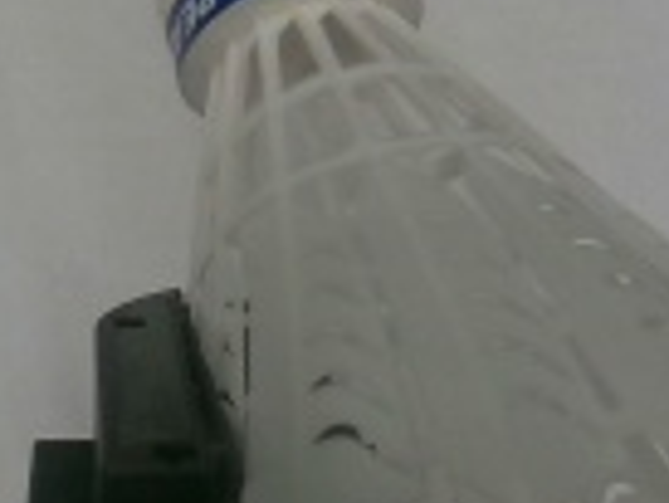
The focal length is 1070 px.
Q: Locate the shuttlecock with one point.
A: [417, 231]
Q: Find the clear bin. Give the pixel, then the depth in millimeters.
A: I can't answer that: there isn't a clear bin in the photo.
